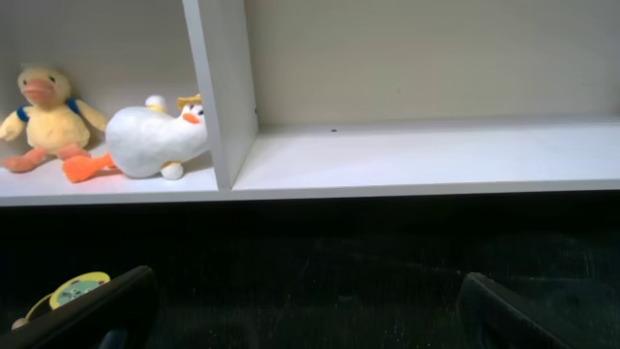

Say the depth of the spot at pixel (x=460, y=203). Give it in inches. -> 17.3 inches
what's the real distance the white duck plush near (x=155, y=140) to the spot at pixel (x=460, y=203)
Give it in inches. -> 15.4 inches
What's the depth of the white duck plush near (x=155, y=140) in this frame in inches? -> 12.8 inches
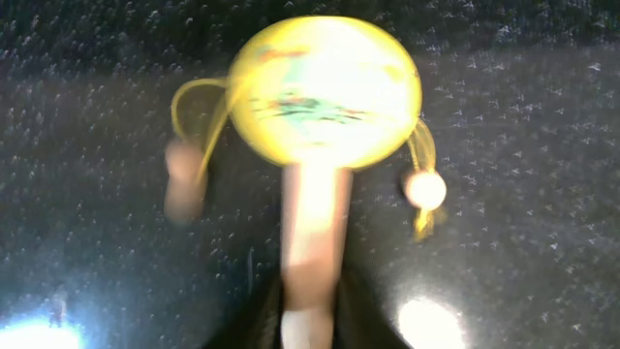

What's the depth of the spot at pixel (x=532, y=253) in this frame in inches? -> 3.9 inches
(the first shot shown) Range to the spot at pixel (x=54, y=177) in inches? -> 14.0 inches
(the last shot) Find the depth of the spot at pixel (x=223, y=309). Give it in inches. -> 3.9 inches
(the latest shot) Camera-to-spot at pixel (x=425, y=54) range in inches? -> 4.3 inches
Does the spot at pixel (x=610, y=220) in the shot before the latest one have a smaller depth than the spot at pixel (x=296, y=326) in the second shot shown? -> No
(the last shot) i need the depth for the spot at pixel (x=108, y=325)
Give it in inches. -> 3.8 inches
